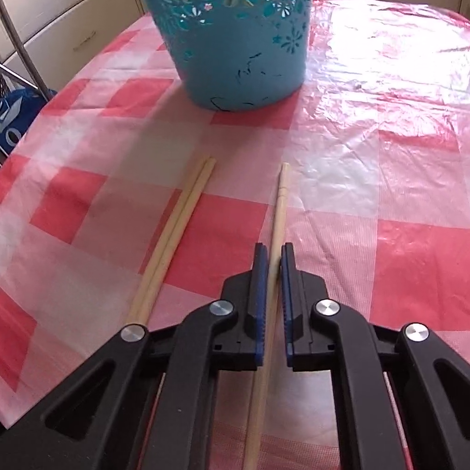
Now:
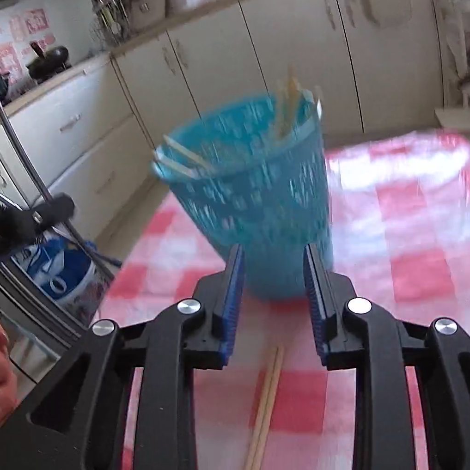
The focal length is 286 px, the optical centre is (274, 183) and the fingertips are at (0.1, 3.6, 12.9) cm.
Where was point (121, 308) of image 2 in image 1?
[48, 126]
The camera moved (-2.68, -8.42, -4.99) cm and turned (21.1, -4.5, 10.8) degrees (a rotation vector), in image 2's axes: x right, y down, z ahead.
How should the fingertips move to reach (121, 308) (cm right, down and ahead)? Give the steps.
Same point in image 1: (48, 126)
Lens distortion: too large to triangulate
Depth by eye: about 28.5 cm
Right of the camera: about -18.6 cm
Down from the camera: about 15.2 cm
From the fingertips = (right, down, depth) - fingertips = (-18.6, 15.2, 28.5) - (0.1, 3.6, 12.9) = (-18.7, 11.6, 15.6) cm
Between the fingers? no
